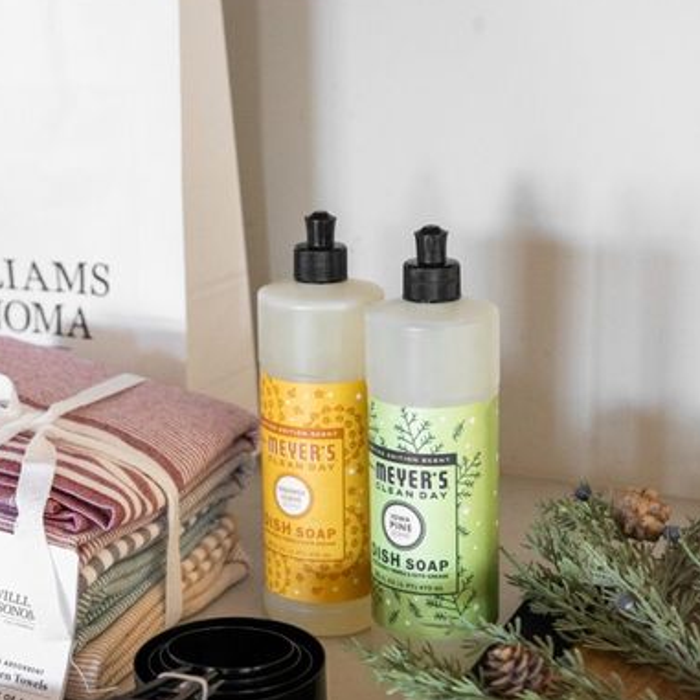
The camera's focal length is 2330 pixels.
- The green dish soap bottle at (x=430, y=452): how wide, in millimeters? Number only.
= 59
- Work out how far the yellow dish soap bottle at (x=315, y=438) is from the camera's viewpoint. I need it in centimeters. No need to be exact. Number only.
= 114
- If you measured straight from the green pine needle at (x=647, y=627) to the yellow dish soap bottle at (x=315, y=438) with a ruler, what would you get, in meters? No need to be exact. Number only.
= 0.19
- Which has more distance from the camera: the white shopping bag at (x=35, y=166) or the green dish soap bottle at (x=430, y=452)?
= white shopping bag
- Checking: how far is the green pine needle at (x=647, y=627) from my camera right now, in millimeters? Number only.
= 1042
